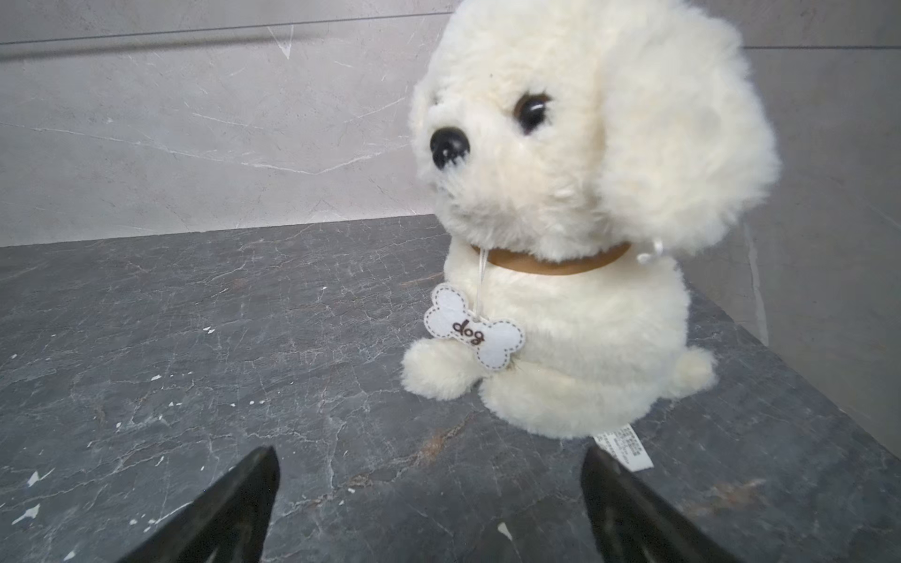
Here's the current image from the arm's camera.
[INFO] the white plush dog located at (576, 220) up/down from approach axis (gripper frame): 2.1 in up
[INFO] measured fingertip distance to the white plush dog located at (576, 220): 3.8 in
